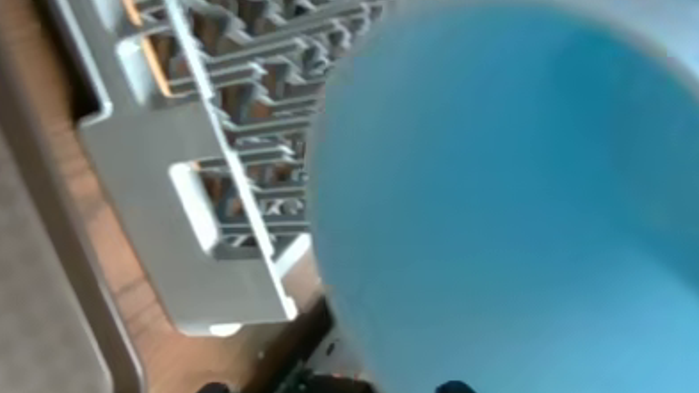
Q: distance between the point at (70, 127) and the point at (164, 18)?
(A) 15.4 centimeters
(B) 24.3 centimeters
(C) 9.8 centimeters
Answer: (C) 9.8 centimeters
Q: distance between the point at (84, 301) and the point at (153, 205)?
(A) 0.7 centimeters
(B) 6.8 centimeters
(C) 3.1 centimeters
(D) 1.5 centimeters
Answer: (B) 6.8 centimeters
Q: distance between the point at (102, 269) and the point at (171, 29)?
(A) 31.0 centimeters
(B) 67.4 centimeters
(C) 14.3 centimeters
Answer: (C) 14.3 centimeters
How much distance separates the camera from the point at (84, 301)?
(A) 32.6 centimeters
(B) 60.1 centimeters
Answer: (A) 32.6 centimeters
